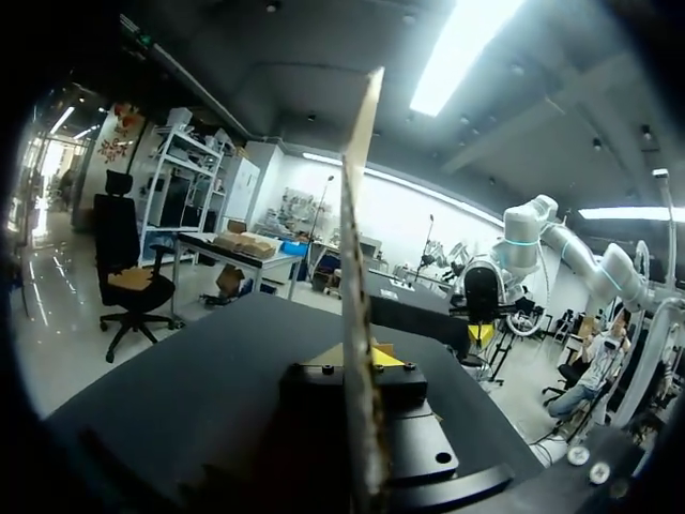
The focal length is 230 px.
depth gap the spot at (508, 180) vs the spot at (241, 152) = 0.5 meters
